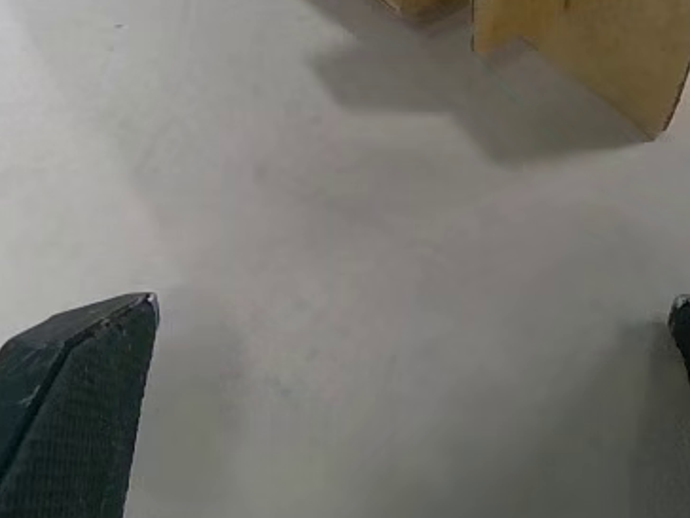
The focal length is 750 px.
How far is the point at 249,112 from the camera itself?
0.133 m

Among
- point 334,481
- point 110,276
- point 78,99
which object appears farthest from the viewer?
point 78,99

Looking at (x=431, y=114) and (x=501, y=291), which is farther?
(x=431, y=114)

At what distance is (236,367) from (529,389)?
4.0 cm

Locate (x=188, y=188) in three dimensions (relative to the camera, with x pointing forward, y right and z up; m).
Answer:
(0.124, -0.026, 0.012)

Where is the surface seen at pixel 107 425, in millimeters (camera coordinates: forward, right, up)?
(84, -27, -19)

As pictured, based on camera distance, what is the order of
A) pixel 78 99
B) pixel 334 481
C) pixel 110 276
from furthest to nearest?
pixel 78 99
pixel 110 276
pixel 334 481

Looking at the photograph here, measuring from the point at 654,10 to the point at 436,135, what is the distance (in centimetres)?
3.8

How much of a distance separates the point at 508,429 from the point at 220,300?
1.77 inches

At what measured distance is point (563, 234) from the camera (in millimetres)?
113

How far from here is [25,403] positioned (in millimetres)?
68

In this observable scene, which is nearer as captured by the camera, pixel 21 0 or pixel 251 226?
pixel 251 226

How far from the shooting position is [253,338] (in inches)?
4.18

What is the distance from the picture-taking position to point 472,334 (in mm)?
104

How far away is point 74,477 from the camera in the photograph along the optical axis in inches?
2.89

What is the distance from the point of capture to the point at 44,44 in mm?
149

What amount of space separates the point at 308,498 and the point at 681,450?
0.156 ft

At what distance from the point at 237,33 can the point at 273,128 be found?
2.9 cm

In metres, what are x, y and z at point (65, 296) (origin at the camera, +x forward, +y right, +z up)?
(0.113, -0.043, -0.006)

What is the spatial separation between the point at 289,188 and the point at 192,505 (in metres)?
0.053

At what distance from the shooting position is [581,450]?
94 millimetres

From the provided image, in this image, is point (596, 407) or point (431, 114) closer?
point (596, 407)

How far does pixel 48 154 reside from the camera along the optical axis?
131 millimetres
